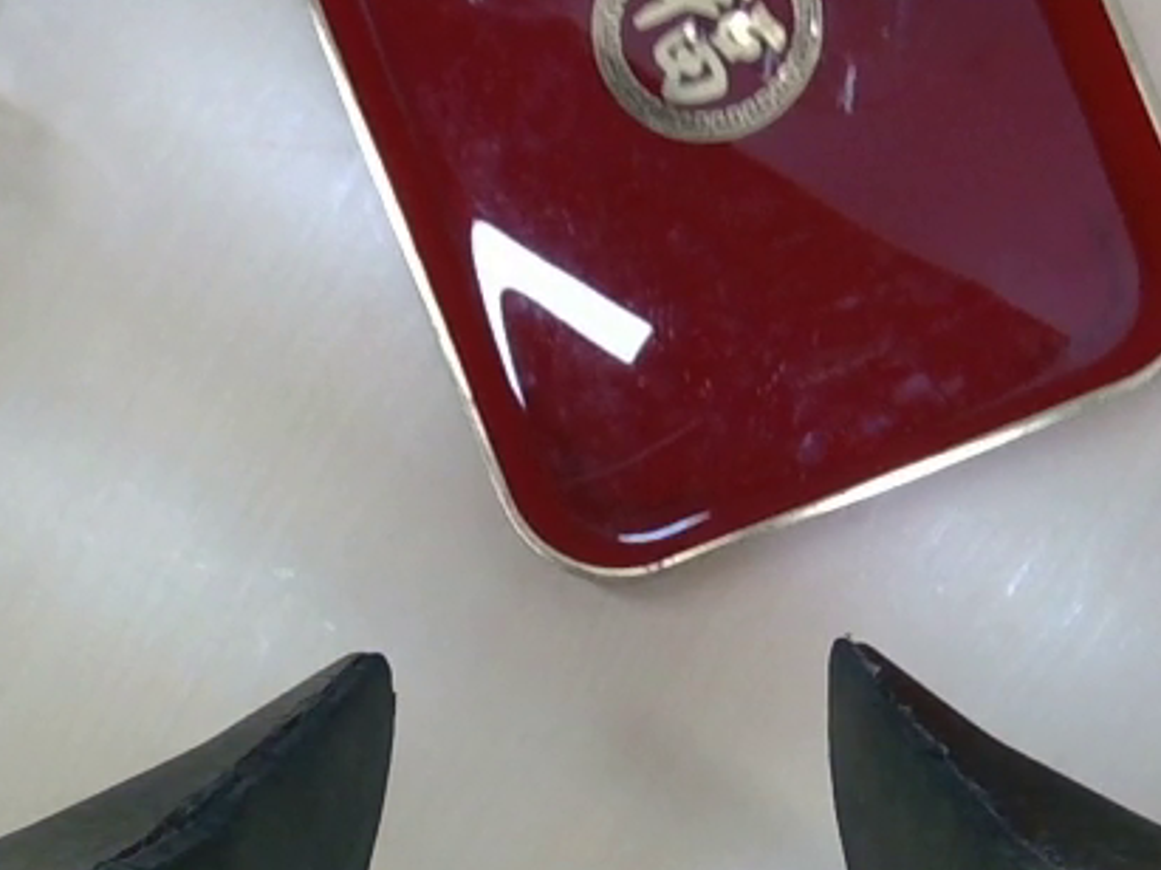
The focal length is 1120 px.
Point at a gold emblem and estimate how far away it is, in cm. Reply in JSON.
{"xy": [707, 12], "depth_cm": 26.8}
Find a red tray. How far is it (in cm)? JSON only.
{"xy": [902, 255], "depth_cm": 26.4}
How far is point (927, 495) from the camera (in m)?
0.27
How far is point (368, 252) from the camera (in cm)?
27.8
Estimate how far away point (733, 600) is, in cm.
27.1
